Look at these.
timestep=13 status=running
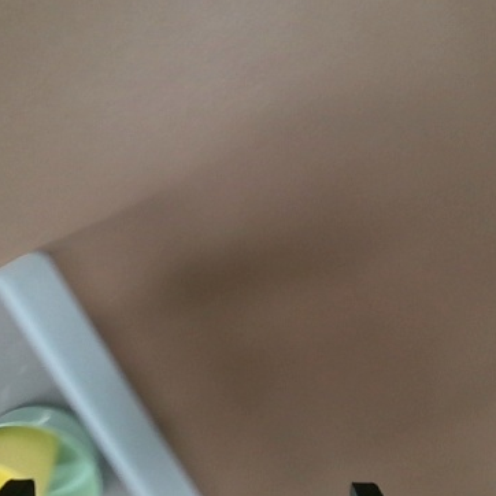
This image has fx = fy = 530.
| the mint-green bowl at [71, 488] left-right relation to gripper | left |
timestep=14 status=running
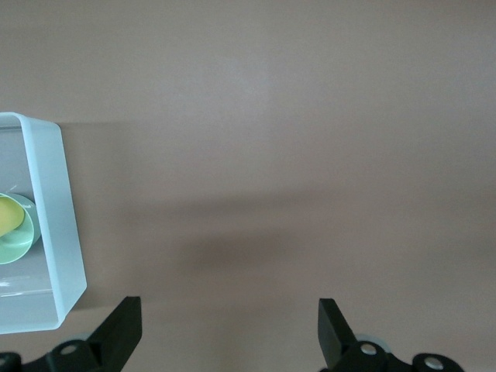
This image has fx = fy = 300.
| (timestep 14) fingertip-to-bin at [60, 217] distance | 43.9 centimeters |
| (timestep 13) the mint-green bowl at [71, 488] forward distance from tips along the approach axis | 25.5 centimeters |
